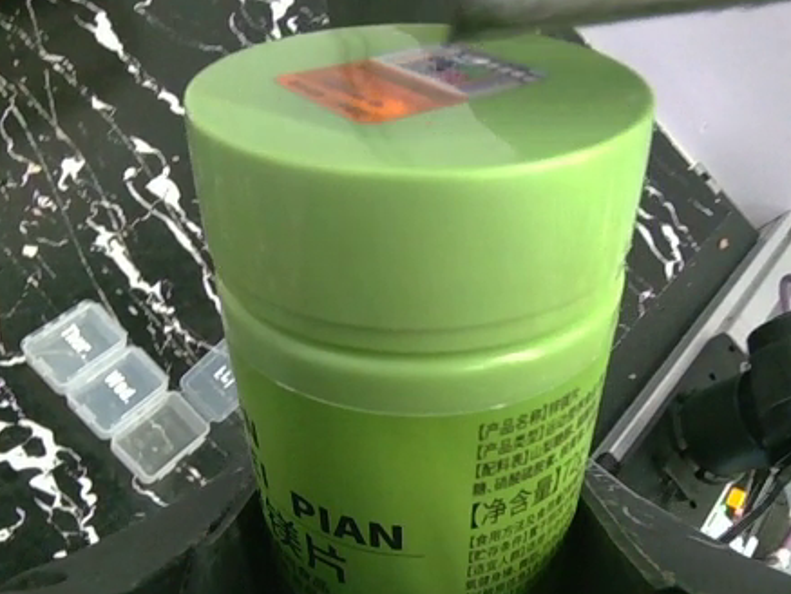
the cap at 417,100 real width - 4.4 cm
the cap at 417,100 depth (from camera) - 7.2 cm
farther one between the capped green bottle at 426,410 and the containers at 120,393 - The containers
the containers at 120,393–the capped green bottle at 426,410 distance - 28.7 cm
